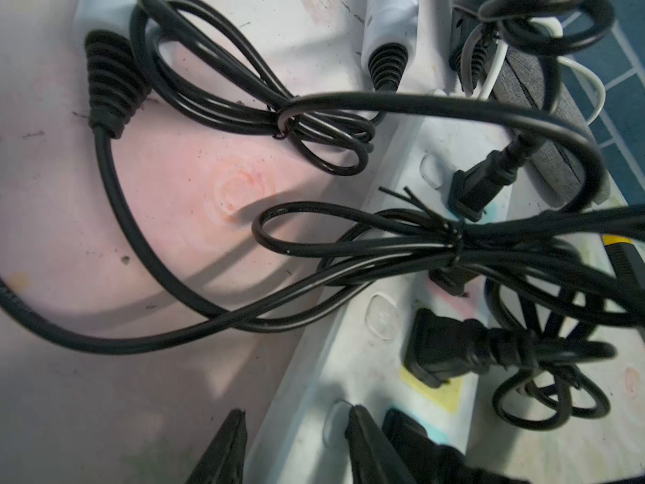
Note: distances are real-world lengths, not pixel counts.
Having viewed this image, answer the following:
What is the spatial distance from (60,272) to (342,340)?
0.100 meters

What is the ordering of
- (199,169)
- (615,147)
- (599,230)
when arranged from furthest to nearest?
(615,147) → (199,169) → (599,230)

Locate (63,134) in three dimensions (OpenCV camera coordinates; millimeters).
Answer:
(-96, -37, 94)

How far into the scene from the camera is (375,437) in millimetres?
76

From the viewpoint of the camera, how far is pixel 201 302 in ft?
0.288

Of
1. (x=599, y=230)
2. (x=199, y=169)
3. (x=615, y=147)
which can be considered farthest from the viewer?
(x=615, y=147)

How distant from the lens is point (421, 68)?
219mm

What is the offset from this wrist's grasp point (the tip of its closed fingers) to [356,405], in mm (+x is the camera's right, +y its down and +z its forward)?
(21, -3, 2)

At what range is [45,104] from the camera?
9.3 cm

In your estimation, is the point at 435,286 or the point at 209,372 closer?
the point at 209,372

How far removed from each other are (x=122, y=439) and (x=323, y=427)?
0.067 meters

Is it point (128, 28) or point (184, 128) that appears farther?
point (184, 128)

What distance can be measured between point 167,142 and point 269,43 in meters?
0.083

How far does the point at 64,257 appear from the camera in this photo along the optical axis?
0.084 m

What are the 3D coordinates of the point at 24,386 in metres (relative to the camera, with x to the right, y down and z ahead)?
(-0.091, 0.041, 0.071)

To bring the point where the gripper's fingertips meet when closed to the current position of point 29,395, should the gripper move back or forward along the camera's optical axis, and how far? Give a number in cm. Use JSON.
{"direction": "back", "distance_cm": 2.0}

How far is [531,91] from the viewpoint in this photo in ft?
0.763

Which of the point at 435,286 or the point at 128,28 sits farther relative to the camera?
the point at 435,286

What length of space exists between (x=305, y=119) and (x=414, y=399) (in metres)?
0.115

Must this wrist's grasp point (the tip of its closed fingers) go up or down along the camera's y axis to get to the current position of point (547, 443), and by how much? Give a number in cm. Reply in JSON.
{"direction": "down", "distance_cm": 6.5}

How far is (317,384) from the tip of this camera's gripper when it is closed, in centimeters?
1.4

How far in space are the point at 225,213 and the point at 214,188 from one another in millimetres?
11

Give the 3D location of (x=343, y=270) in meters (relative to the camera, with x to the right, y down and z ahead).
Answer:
(0.007, 0.009, 0.094)

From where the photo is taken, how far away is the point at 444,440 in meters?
0.106

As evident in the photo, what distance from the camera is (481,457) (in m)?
0.152

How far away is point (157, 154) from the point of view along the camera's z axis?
4.24 inches

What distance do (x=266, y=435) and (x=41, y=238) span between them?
9.9 cm
